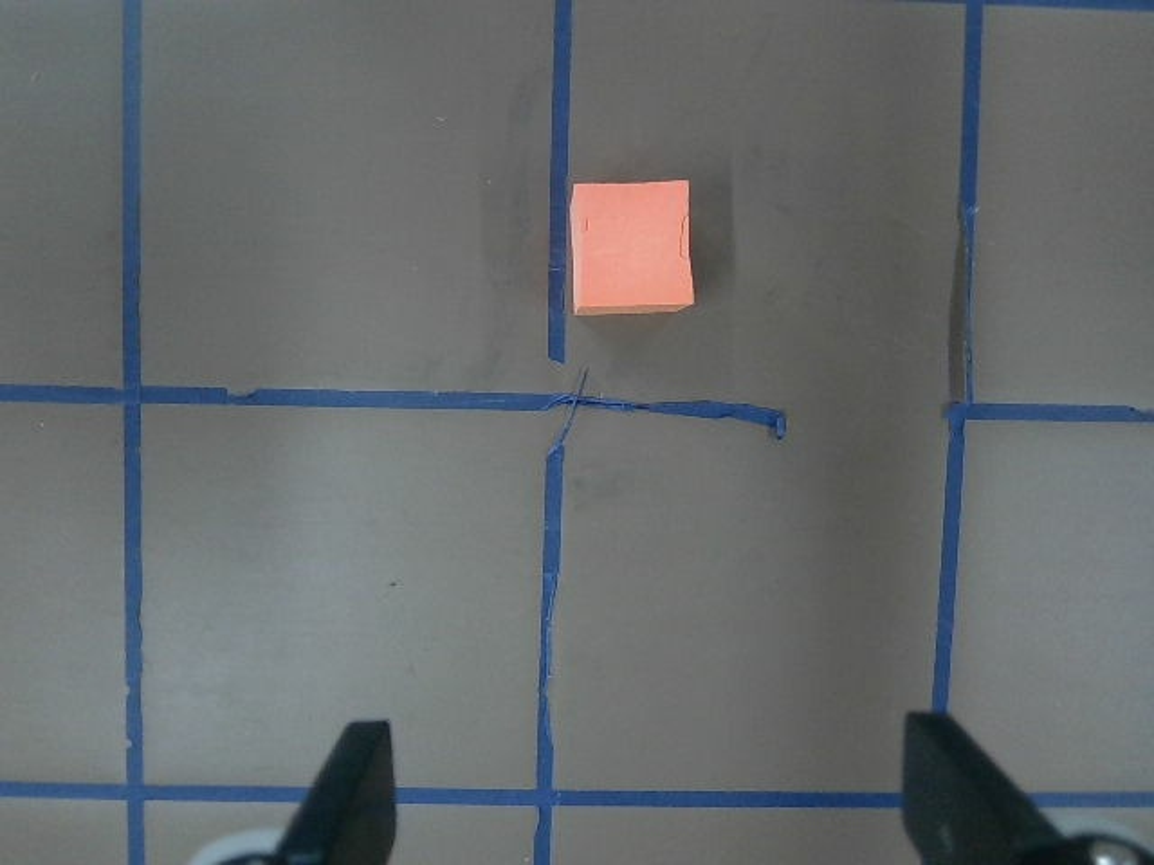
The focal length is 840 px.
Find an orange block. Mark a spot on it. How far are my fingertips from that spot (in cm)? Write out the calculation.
Where the fingertips would meet: pixel (642, 736), depth ≈ 16.0 cm
Orange block: pixel (631, 226), depth ≈ 42.7 cm
Forward = object depth - fingertip depth = 42.7 - 16.0 = 26.7 cm
Right of the fingertips ≈ 1.5 cm
Down from the fingertips ≈ -16.5 cm
Total distance = √(forward² + right² + down²) = √(26.7² + 1.5² + (-16.5)²) = 31.4 cm
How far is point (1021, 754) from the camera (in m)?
0.51
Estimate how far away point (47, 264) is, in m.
0.47
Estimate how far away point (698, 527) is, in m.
0.49
